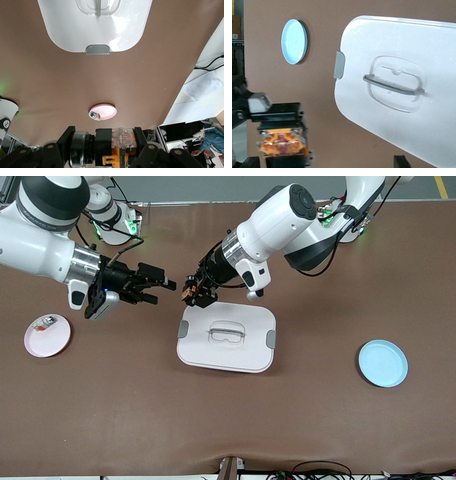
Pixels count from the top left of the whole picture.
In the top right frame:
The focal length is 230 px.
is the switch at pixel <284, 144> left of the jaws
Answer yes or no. yes
